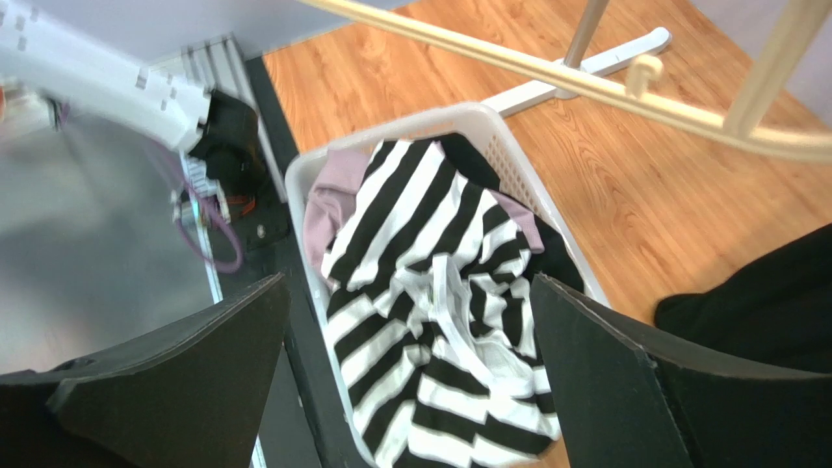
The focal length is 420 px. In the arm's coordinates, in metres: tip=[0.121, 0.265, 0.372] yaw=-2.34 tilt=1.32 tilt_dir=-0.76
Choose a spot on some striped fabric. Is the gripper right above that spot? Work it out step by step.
Striped fabric: pixel (437, 353)
Going straight down, the gripper lands at: (419, 371)
Offset right in the image ≈ 0.016 m
Offset up in the image ≈ 0.013 m
Image right, in the arm's axes = (cos(yaw), sin(yaw)) = (cos(-2.34), sin(-2.34)) = (-0.696, -0.718)
Image up, in the arm's axes = (-sin(yaw), cos(yaw)) = (0.718, -0.696)
Move = offset right · image right + offset up · image up = 0.016 · (-0.696, -0.718) + 0.013 · (0.718, -0.696) = (-0.002, -0.021) m
Goal = tip + move = (0.121, 0.265) + (-0.002, -0.021) = (0.119, 0.244) m
Length of the move = √((-0.002)² + (-0.021)²) = 0.021 m
Lined up (within 0.02 m)? 0.021 ≥ 0.02, so no
